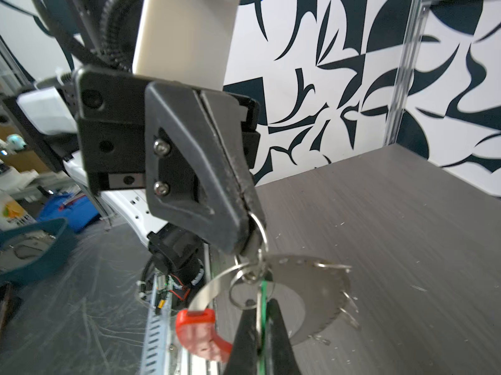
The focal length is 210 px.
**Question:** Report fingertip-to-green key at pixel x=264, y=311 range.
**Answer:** 1.4 cm

